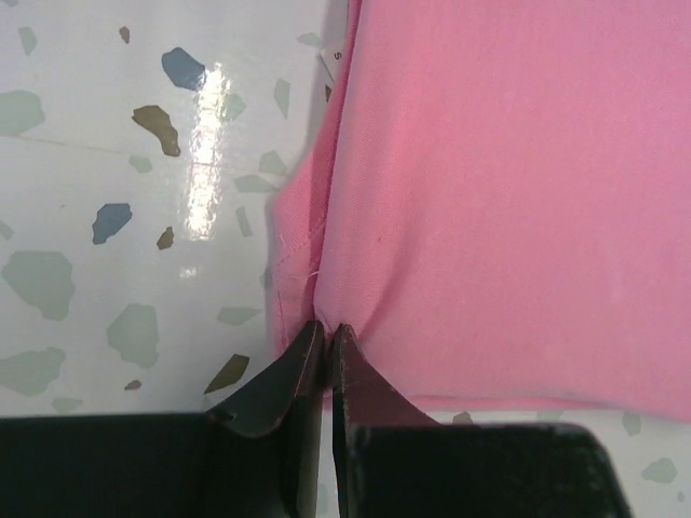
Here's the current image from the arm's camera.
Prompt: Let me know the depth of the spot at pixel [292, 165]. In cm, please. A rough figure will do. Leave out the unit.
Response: 15

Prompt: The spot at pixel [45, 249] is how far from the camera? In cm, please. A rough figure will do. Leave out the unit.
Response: 13

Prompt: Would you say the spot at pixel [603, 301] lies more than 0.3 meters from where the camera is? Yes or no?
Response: no

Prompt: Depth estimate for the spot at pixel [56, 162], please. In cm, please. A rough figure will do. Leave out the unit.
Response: 13

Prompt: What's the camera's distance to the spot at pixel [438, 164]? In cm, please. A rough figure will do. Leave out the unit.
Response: 16

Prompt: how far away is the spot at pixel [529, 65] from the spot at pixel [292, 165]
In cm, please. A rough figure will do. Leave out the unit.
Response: 10

